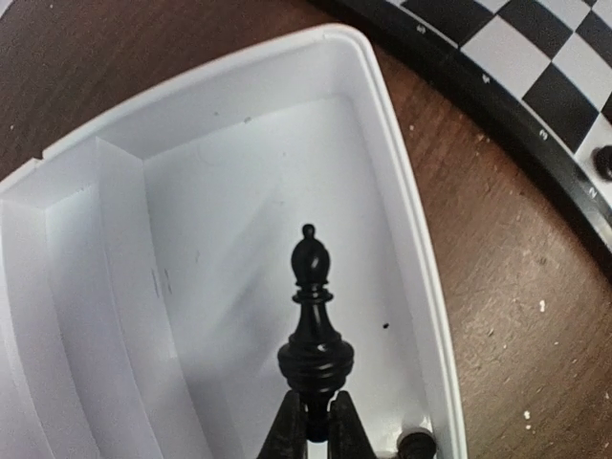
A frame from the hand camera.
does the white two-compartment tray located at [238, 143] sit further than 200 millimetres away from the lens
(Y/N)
N
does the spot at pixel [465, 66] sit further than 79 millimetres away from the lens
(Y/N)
Y
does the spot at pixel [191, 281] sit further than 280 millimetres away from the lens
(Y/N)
N
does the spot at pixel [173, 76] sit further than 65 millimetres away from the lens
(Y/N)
Y
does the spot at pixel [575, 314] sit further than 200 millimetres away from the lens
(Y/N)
N
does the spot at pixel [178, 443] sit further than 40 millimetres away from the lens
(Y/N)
Y
